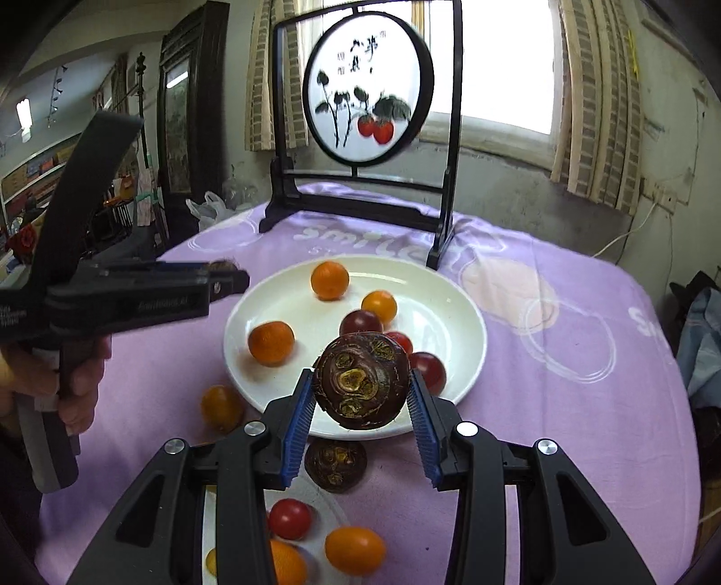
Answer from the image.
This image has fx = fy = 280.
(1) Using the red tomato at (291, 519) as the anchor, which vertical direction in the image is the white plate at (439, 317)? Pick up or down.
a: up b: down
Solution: a: up
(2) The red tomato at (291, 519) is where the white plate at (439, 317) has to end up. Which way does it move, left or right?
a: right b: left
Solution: b: left
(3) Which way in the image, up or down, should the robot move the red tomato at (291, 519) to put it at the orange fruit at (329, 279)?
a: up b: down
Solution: a: up
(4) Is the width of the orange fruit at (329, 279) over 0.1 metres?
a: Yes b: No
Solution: b: No
